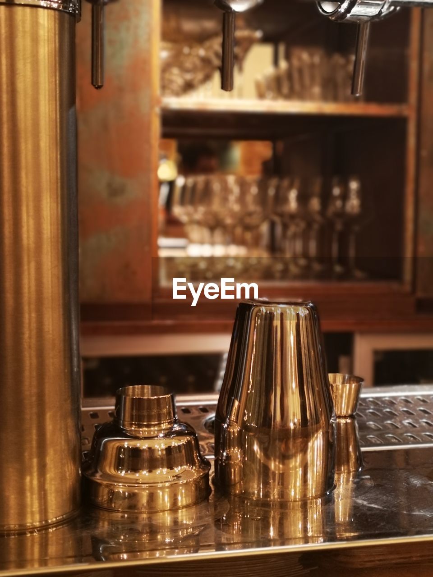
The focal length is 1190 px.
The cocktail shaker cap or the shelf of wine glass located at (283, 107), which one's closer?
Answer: the cocktail shaker cap
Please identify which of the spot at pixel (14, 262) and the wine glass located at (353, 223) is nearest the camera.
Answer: the spot at pixel (14, 262)
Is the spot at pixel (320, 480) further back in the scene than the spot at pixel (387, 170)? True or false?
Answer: false
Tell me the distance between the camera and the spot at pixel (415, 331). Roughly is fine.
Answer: 234 cm
